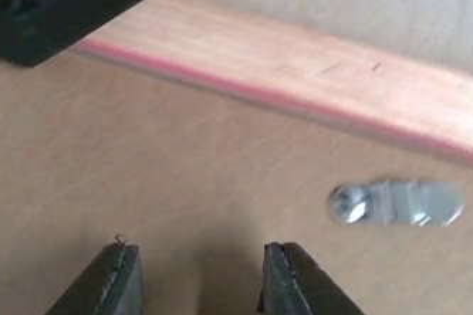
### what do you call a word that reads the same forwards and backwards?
it's called a palindrome.

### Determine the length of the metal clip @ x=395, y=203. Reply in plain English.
close to 2.8 cm

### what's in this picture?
a small shiny metal piece lies on a brown surface near a pale wooden strip with a reddish edge, with two dark gripper fingers at the bottom.

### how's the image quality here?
it's pretty soft and blurry, with low detail.

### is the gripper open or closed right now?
it's open

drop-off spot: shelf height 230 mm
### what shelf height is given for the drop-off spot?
230 mm

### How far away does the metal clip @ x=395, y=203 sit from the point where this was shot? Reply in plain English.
About 11.3 cm.

